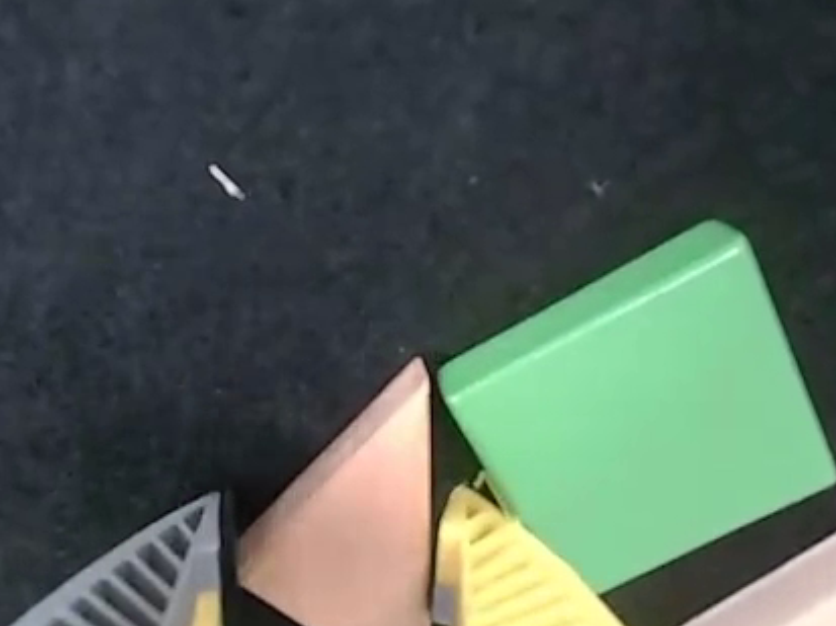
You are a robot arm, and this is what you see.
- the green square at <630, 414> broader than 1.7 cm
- yes
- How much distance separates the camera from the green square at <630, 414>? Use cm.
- 10.6 cm
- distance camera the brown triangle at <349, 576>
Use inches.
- 4.6 in
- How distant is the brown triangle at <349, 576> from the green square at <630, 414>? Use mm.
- 39 mm
